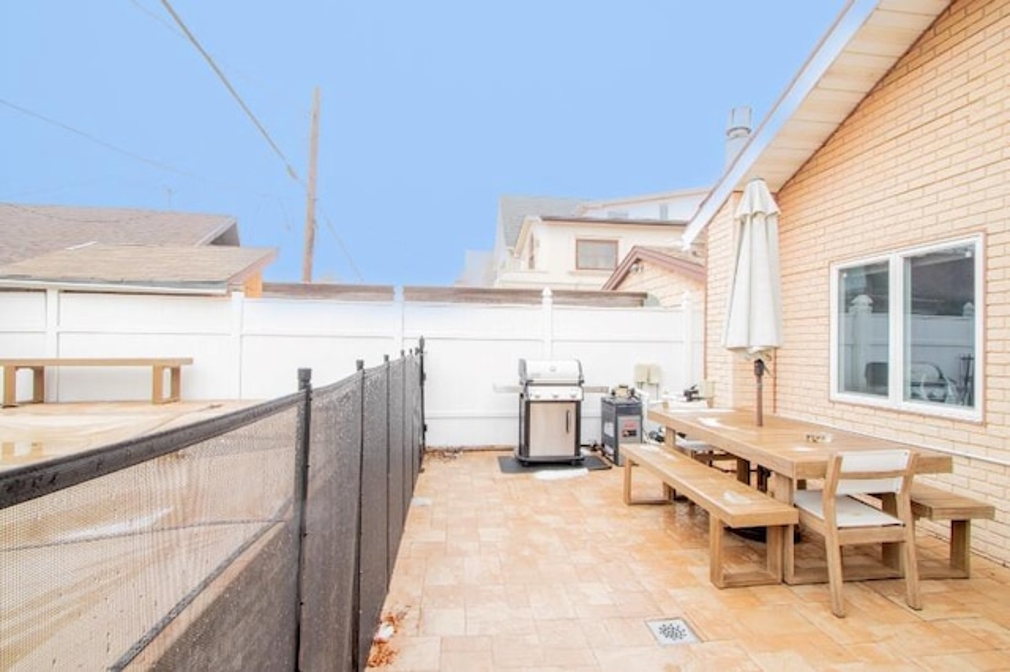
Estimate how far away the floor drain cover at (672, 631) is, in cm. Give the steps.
Edges: (646, 622), (699, 641)
Physical size ≈ 31.5 cm
Apparent size = √((699 - 646)² + (641 - 622)²) = 56 px
Focal length ≈ 510 px
Depth = focal length × physical size / apparent size = 510 × 31.5 / 56 = 286.9 cm
